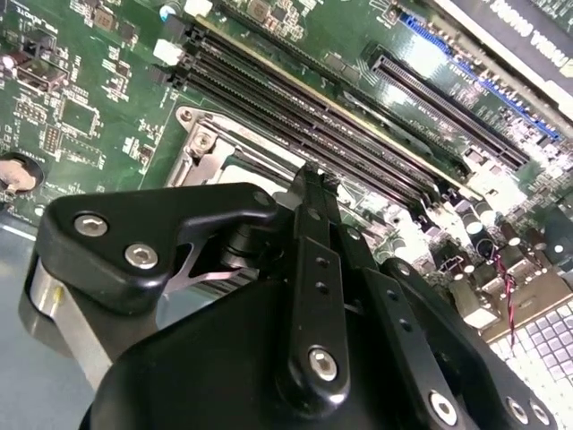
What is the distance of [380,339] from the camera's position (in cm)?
7.9

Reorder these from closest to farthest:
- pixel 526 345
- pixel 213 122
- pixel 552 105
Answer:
pixel 552 105 → pixel 213 122 → pixel 526 345

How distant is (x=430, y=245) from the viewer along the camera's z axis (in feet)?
0.696

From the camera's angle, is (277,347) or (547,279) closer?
(277,347)

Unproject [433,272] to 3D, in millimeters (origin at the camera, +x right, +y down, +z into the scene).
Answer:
(95, 38, 226)

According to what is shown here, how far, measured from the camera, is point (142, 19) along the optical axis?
144 mm

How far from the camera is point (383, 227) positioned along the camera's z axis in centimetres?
19.8

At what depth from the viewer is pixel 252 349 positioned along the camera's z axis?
0.220 feet

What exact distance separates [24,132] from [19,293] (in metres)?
0.086

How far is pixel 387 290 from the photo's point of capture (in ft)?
0.300

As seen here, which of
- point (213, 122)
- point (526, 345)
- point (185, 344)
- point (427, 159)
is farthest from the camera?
point (526, 345)

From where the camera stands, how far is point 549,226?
0.647ft

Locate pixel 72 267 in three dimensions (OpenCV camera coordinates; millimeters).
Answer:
(-41, 10, 68)

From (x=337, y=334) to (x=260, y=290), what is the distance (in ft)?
0.068

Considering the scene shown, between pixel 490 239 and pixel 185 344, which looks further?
pixel 490 239

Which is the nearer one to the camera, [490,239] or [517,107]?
[517,107]

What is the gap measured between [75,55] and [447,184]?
0.591 ft

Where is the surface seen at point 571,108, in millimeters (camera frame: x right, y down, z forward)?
(72, -26, 89)

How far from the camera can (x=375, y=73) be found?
0.143 m

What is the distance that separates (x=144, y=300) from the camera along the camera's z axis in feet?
0.230

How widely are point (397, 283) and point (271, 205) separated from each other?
0.044 metres

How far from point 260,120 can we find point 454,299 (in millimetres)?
165

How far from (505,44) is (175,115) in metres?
0.135
